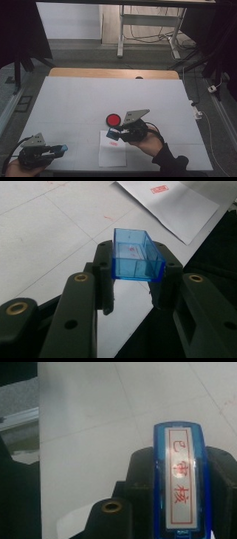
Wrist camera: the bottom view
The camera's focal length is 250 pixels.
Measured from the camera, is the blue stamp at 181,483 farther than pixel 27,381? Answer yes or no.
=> No
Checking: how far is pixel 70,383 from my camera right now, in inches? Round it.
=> 13 inches
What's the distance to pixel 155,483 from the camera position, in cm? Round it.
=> 8 centimetres
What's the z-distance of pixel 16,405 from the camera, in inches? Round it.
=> 55 inches
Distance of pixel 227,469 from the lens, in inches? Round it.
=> 3 inches
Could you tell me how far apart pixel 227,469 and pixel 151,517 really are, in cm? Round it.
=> 3 centimetres
